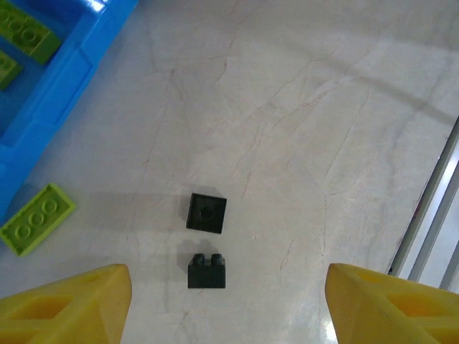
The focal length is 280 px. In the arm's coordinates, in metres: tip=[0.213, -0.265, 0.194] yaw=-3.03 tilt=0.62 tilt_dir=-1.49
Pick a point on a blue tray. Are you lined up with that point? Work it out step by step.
Blue tray: at (64, 78)
Spot straight below the gripper: (223, 241)
Gap right in the picture ≈ -0.132 m
Gap up in the picture ≈ 0.139 m
Picture right, in the arm's axes = (cos(yaw), sin(yaw)) = (cos(-3.03), sin(-3.03)) = (-0.994, -0.111)
Picture up, in the arm's axes = (-sin(yaw), cos(yaw)) = (0.111, -0.994)
Move = gap right × picture right + gap up × picture up = -0.132 × (-0.994, -0.111) + 0.139 × (0.111, -0.994) = (0.147, -0.124) m
Goal = tip + move = (0.213, -0.265) + (0.147, -0.124) = (0.360, -0.389) m
Distance to move = √(0.147² + (-0.124)²) = 0.192 m
Lined up (within 0.02 m)? 0.192 ≥ 0.02, so no
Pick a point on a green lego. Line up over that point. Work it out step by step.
Green lego: at (37, 218)
Spot straight below the gripper: (223, 241)
Gap right in the picture ≈ -0.171 m
Gap up in the picture ≈ 0.023 m
Picture right, in the arm's axes = (cos(yaw), sin(yaw)) = (cos(-3.03), sin(-3.03)) = (-0.994, -0.111)
Picture up, in the arm's axes = (-sin(yaw), cos(yaw)) = (0.111, -0.994)
Move = gap right × picture right + gap up × picture up = -0.171 × (-0.994, -0.111) + 0.023 × (0.111, -0.994) = (0.173, -0.004) m
Goal = tip + move = (0.213, -0.265) + (0.173, -0.004) = (0.386, -0.269) m
Distance to move = √(0.173² + (-0.004)²) = 0.173 m
Lined up before moving (within 0.02 m)? 0.173 ≥ 0.02, so no
